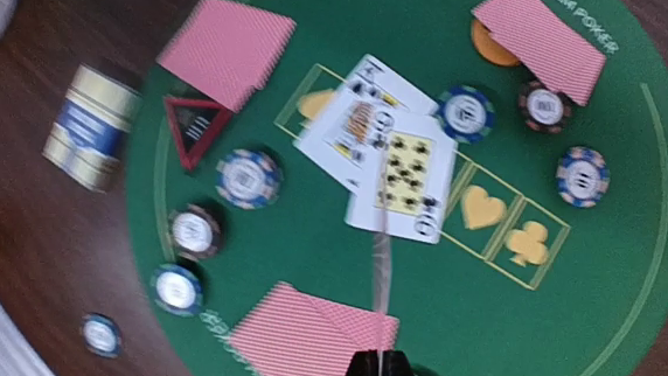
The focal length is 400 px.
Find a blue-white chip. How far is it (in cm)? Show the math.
Pixel: (251, 178)
Opposite edges: (219, 177), (281, 181)
Size in the image = √((281 - 219)² + (181 - 177)²) = 62 px
True size ≈ 4.5 cm
Depth = focal length · true size / size in the image = 400 · 4.5 / 62 = 29.0 cm
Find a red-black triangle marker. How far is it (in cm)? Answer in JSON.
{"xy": [196, 119], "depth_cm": 28.0}
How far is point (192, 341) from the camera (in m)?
0.266
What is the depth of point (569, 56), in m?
0.286
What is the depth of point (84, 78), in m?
0.279
